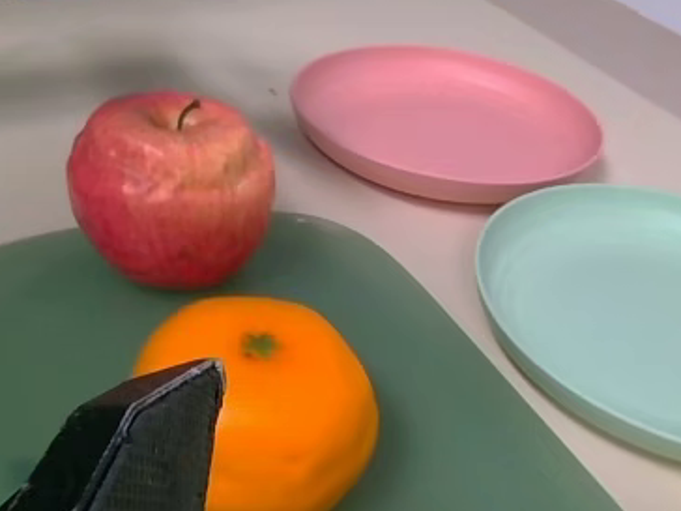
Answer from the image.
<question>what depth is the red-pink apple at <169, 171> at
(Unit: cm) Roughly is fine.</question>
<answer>26 centimetres</answer>
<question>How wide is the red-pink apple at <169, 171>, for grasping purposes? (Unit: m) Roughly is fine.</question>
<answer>0.08 metres</answer>
